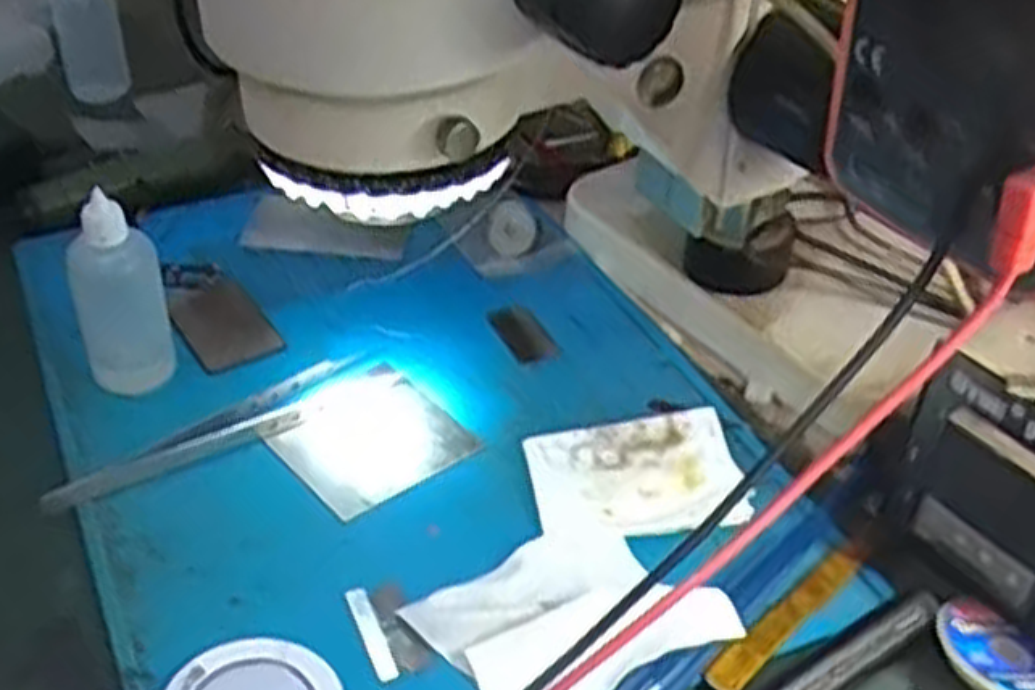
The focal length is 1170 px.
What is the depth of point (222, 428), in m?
0.45
